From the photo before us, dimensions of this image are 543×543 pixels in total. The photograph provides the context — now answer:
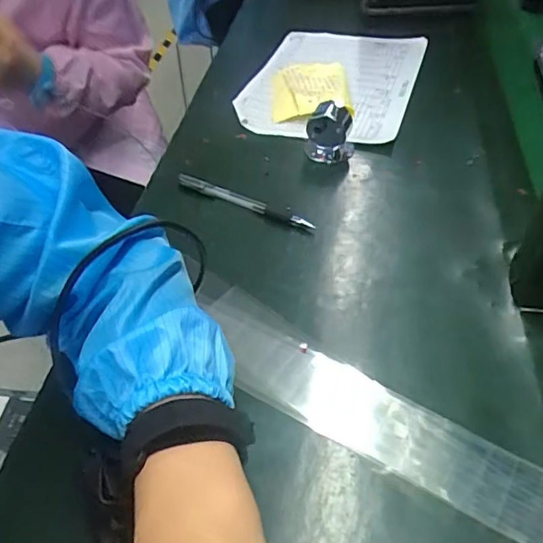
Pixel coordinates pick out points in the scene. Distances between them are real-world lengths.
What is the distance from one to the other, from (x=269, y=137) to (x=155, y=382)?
1.401 feet

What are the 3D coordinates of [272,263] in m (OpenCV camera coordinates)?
(0.001, -0.007, 0.471)

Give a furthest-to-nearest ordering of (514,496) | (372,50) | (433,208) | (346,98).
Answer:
(372,50)
(346,98)
(433,208)
(514,496)

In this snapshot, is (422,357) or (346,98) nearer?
(422,357)

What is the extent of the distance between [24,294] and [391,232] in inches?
12.17

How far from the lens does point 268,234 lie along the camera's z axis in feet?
1.657

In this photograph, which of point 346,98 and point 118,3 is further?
point 118,3

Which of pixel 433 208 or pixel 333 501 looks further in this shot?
pixel 433 208

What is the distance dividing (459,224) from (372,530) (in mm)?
281

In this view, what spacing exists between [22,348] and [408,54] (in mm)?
1197

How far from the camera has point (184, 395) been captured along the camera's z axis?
10.65 inches

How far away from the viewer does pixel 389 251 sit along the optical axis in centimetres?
46.7

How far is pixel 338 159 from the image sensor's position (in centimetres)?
58.4

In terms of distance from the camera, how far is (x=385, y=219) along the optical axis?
49.3 cm

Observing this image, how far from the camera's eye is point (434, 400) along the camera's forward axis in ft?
1.172

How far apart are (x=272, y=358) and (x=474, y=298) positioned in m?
0.169

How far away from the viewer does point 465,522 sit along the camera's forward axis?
0.996 feet

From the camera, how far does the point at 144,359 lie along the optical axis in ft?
0.918

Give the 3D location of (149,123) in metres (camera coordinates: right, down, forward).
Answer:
(-0.253, -0.308, 1.091)

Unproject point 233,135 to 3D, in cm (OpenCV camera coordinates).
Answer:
(-4.7, -16.7, 64.3)

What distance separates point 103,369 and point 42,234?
9.8cm

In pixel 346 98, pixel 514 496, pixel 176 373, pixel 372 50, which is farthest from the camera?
pixel 372 50

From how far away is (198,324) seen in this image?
300 mm
